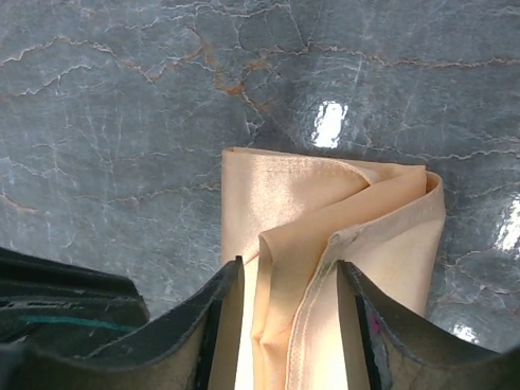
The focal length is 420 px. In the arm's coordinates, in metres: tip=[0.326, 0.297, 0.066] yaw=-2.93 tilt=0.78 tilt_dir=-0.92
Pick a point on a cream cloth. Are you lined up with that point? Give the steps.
Cream cloth: at (322, 218)
Where the gripper would land if it went straight down: (290, 271)
Offset right in the picture: about 0.010 m
Offset up in the picture: about 0.019 m
Picture right, in the arm's axes = (cos(yaw), sin(yaw)) = (cos(-2.93), sin(-2.93)) = (-0.978, -0.210)
Picture up, in the arm's axes = (-sin(yaw), cos(yaw)) = (0.210, -0.978)
Move = offset right * picture right + offset up * picture up = 0.010 * (-0.978, -0.210) + 0.019 * (0.210, -0.978) = (-0.006, -0.021) m
Goal = tip + move = (0.326, 0.297) + (-0.006, -0.021) = (0.320, 0.276) m
Distance to move = sqrt((-0.006)^2 + (-0.021)^2) = 0.022 m
Lined up (within 0.02 m)? 0.022 >= 0.02, so no
